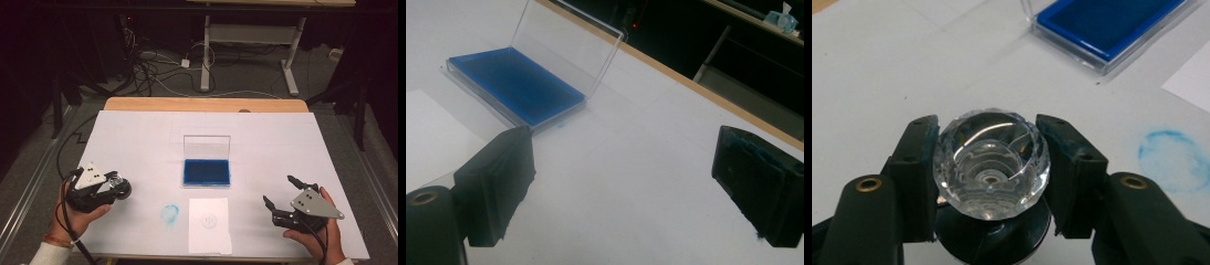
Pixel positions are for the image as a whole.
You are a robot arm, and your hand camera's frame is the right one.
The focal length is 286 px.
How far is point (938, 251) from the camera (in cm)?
18.6
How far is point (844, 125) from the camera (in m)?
0.250
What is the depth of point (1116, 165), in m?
0.200
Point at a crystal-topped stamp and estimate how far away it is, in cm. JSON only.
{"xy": [991, 172], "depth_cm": 9.7}
